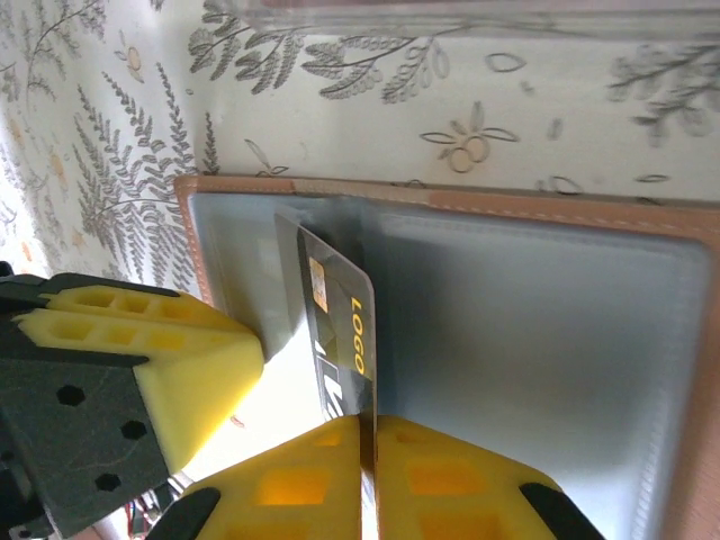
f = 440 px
what depth is the dark card at (343, 326) at
Measure in cm.
9.8
what depth is pixel (629, 282) at
Measure in cm.
7.2
what depth is pixel (415, 484) at
Measure in cm.
7.1
